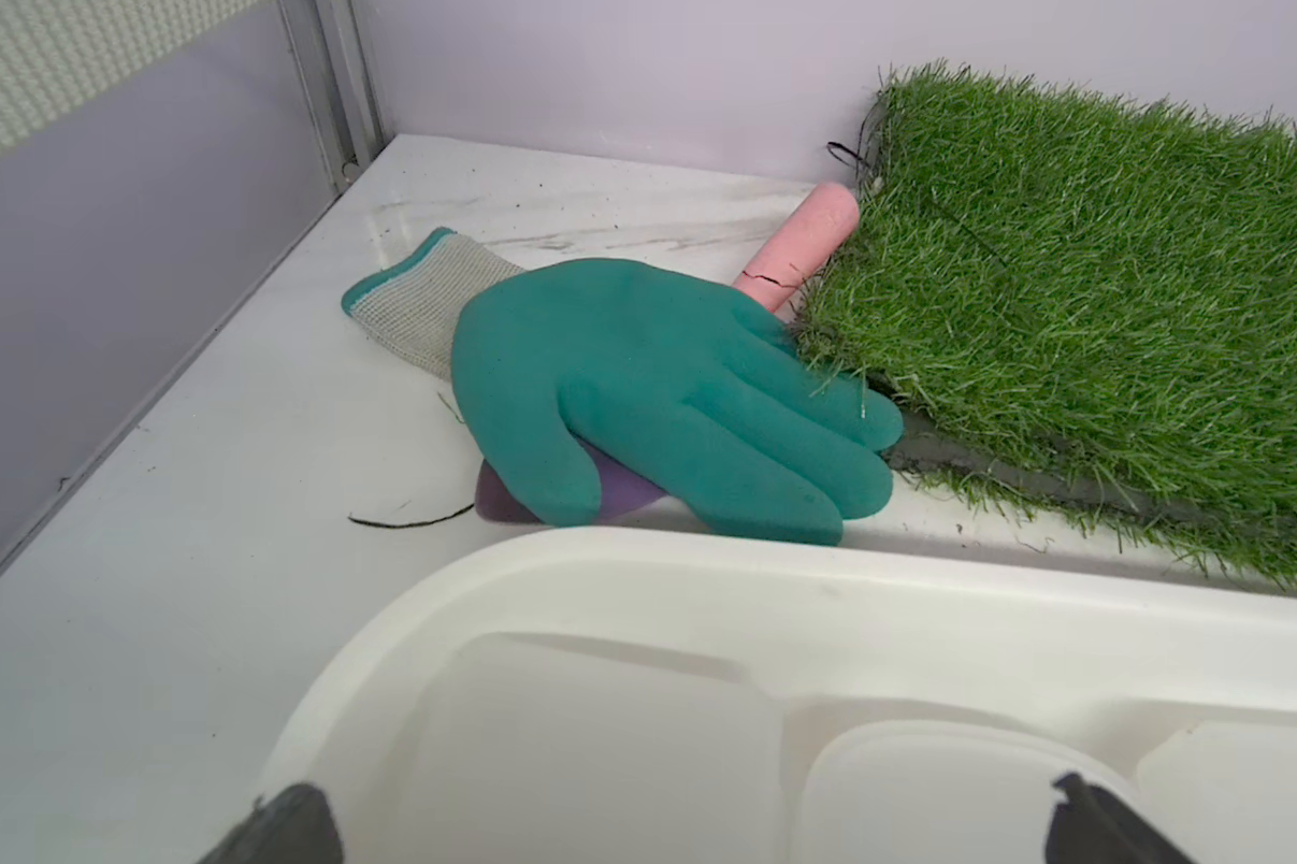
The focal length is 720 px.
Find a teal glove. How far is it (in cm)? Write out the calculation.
Position in the image: (632, 357)
Endpoints: (453, 383), (898, 414)
Span in pixels = sqrt((898 - 453)**2 + (414 - 383)**2) = 446 px
True span ~ 15.6 cm
Distance from the camera = focal length * true span / span in pixels = 720 * 15.6 / 446 = 25.2 cm
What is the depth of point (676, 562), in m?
0.154
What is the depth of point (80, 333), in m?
0.279
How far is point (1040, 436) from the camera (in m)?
0.258
